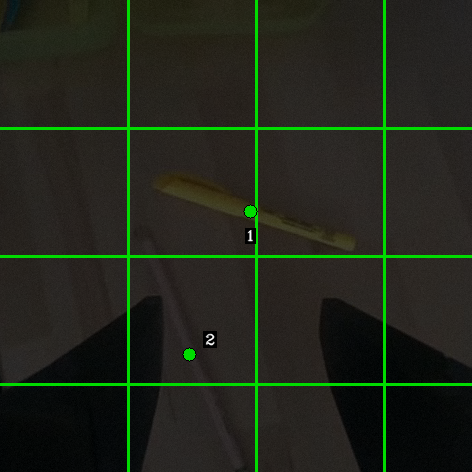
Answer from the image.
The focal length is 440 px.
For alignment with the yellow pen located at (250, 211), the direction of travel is right.
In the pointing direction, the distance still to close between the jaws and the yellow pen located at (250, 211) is 0.175m.
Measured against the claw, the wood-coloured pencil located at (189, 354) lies left.
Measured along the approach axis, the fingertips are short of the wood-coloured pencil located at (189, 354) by 0.145m.
